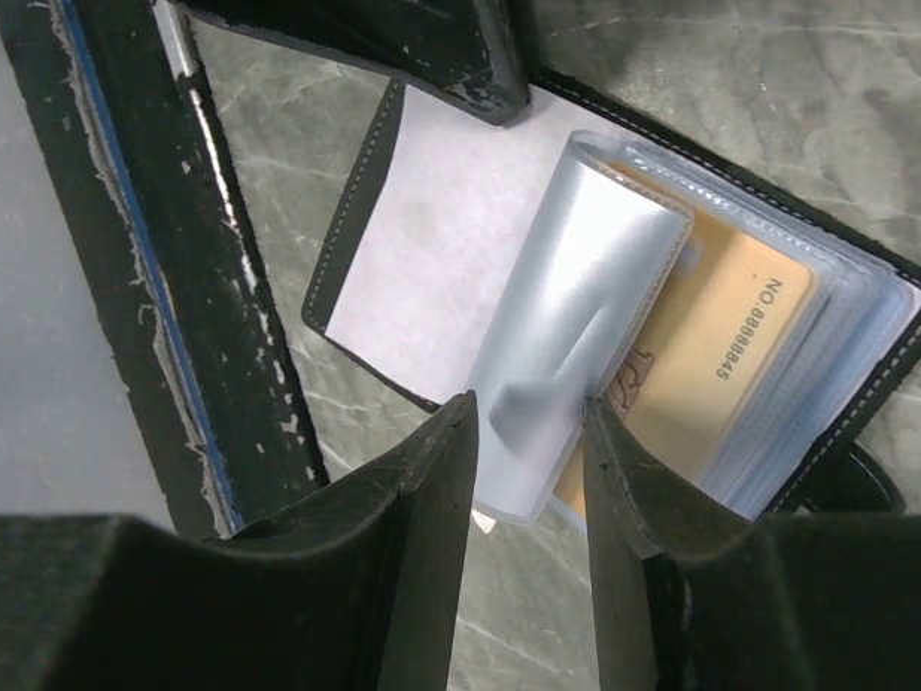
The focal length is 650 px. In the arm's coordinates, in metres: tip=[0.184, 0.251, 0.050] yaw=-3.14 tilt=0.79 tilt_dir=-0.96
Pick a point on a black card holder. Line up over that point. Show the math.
Black card holder: at (839, 481)
Where the gripper would land: (533, 407)
Gap right in the image: about 0.065 m
Gap up in the image: about -0.019 m
Image right, in the arm's axes = (cos(yaw), sin(yaw)) = (cos(-3.14), sin(-3.14)) = (-1.000, -0.002)
Image up, in the arm's axes = (-sin(yaw), cos(yaw)) = (0.002, -1.000)
Move = gap right * image right + gap up * image up = 0.065 * (-1.000, -0.002) + (-0.019) * (0.002, -1.000) = (-0.065, 0.019) m
Target = tip + move = (0.184, 0.251) + (-0.065, 0.019) = (0.119, 0.270) m
Distance to move = sqrt((-0.065)^2 + 0.019^2) = 0.068 m
Lined up before the move (within 0.02 m)? 0.068 >= 0.02, so no
